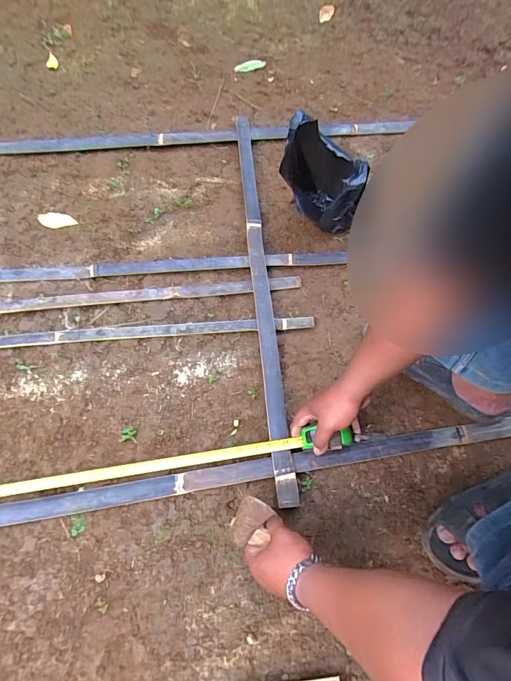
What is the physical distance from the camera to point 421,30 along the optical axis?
43.43 inches

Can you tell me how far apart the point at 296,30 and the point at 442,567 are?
4.547 feet

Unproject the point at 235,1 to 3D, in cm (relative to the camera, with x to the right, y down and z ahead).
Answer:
(-6.2, -108.1, 116.9)

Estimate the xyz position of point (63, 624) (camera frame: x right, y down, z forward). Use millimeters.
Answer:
(-268, 399, 544)

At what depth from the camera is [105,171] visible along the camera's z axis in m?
0.895

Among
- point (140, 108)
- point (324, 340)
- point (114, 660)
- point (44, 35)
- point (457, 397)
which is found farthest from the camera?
point (44, 35)

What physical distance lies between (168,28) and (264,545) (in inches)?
55.78

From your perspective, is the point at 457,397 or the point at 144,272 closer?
the point at 457,397

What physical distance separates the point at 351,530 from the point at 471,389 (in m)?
0.308

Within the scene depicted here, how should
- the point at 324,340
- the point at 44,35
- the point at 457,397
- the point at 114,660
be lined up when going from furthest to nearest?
1. the point at 44,35
2. the point at 324,340
3. the point at 457,397
4. the point at 114,660

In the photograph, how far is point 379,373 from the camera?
1.621ft

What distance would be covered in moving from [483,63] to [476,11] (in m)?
0.238

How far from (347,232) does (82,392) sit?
63.0 centimetres

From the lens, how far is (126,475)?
607 mm

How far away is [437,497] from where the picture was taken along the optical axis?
0.625 m

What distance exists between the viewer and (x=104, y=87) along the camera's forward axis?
1020 mm

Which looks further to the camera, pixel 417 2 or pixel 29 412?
pixel 417 2

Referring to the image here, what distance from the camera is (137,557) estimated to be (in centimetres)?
57.6

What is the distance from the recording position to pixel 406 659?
0.945ft

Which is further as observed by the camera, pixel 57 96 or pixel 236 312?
pixel 57 96

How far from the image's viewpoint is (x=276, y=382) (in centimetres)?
66.6

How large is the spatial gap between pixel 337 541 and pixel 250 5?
4.879 ft

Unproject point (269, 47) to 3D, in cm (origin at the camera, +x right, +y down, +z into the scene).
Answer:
(4.3, -85.5, 106.9)
